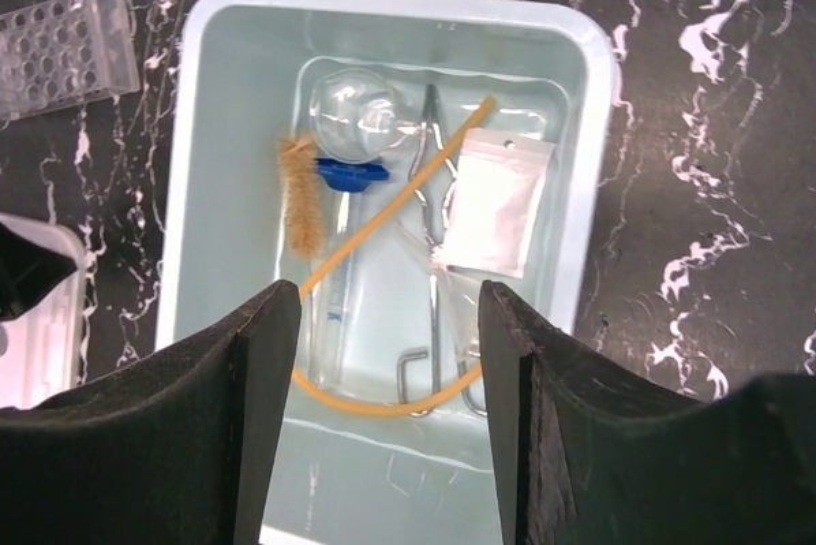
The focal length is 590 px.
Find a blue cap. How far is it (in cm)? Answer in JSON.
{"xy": [348, 176], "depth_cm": 39.3}
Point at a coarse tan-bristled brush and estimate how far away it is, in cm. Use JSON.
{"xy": [296, 149], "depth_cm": 37.9}
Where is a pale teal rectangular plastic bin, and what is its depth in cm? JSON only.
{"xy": [380, 480], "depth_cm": 45.3}
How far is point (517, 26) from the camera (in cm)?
26.0
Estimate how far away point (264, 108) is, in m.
0.36
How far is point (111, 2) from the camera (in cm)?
46.4
